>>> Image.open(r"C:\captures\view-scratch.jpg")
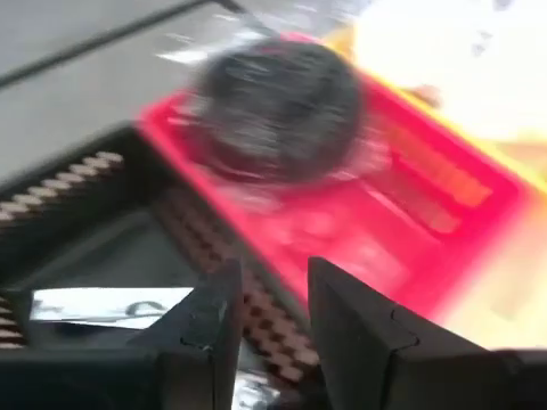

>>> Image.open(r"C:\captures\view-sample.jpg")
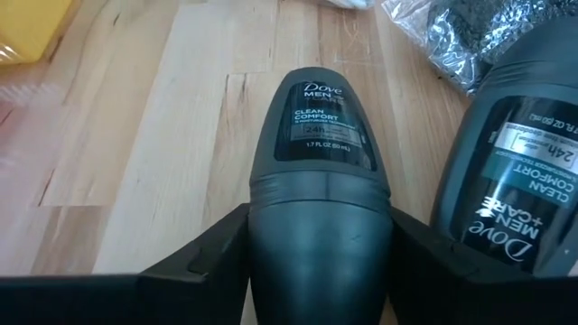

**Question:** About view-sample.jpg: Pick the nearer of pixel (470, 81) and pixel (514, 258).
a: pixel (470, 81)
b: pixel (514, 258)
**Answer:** b

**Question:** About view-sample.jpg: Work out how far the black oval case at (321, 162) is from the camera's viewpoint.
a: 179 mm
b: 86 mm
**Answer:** b

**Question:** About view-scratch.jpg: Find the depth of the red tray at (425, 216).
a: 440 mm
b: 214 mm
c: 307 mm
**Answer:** b

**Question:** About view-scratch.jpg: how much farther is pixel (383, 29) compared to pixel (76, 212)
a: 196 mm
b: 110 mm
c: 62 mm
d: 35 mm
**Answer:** d

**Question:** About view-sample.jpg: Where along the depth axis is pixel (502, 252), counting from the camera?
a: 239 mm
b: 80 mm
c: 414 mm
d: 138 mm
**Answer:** b

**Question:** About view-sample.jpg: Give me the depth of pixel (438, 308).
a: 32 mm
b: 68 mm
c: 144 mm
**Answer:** b

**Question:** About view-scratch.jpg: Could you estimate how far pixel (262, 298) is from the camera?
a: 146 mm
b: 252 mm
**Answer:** a

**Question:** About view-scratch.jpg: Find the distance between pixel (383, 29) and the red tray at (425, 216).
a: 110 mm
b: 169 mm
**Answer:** a

